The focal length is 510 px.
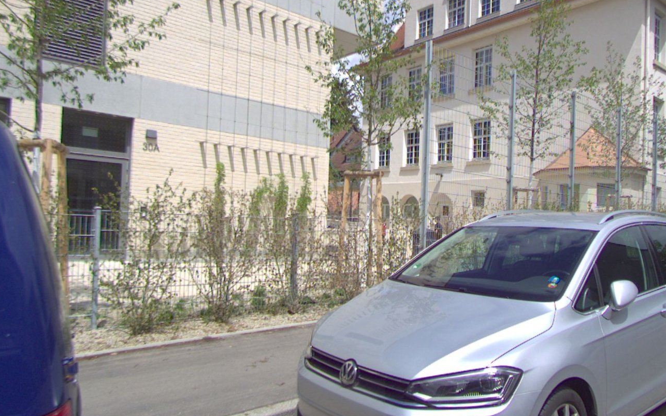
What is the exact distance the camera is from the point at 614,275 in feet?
12.9

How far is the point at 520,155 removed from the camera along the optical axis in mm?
27374

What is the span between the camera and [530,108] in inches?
1033

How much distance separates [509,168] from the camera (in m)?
27.8

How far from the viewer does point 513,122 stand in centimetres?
2776

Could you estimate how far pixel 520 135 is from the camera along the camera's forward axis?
89.7 ft

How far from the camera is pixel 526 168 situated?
2686cm

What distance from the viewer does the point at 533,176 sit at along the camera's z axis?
85.0 feet
